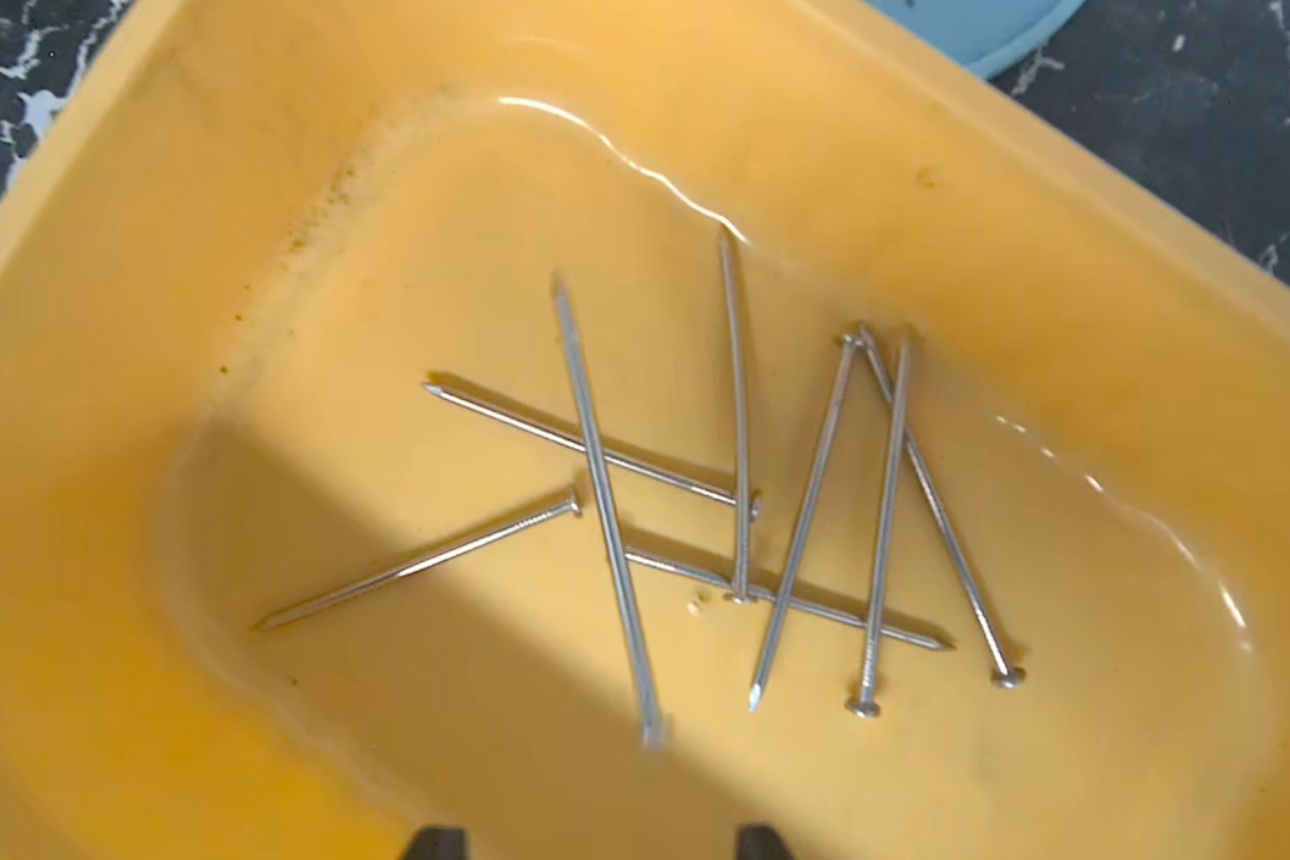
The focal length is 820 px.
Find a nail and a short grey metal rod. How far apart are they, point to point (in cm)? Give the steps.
Nail: pixel (572, 342), depth ~ 17.9 cm
Short grey metal rod: pixel (482, 534), depth ~ 17.6 cm
Offset in the image plane ~ 4.3 cm
Depth offset = 17.9 - 17.6 = 0.3 cm
Straight-line distance = sqrt(offset in the image plane**2 + depth offset**2) = sqrt(4.3**2 + 0.3**2) = 4.3 cm
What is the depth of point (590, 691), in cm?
17.4
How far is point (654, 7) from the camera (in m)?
0.139
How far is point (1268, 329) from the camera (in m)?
0.115
